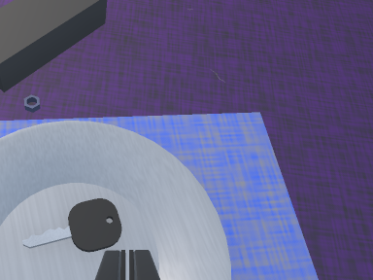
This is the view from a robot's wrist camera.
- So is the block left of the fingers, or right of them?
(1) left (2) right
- 1
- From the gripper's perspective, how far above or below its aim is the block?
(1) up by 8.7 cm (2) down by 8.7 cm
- 1
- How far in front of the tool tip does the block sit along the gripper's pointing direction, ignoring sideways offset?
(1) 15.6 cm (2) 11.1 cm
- 1
